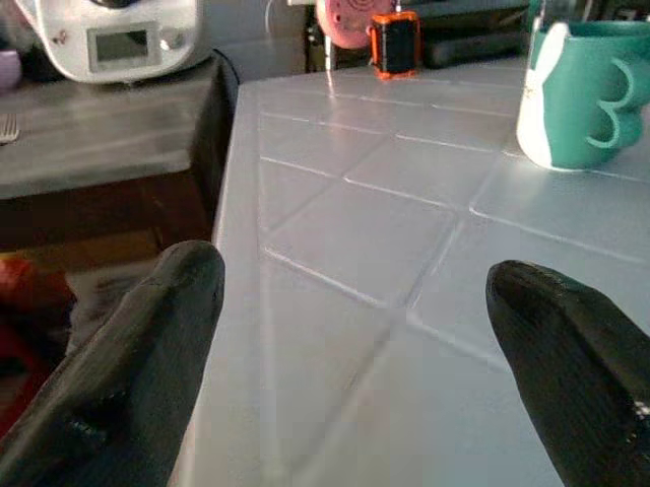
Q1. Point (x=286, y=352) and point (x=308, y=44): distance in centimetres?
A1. Around 86.1 cm

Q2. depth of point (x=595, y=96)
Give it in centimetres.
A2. Around 26.4 cm

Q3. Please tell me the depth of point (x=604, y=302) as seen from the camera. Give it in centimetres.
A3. Around 7.3 cm

